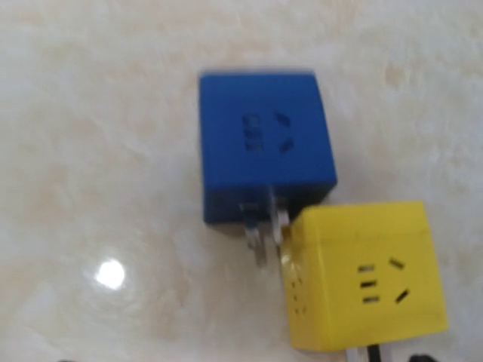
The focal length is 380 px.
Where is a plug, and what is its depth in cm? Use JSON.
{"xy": [363, 283], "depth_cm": 14.9}
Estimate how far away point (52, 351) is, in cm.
17.9
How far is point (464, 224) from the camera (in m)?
0.226
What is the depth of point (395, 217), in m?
0.160
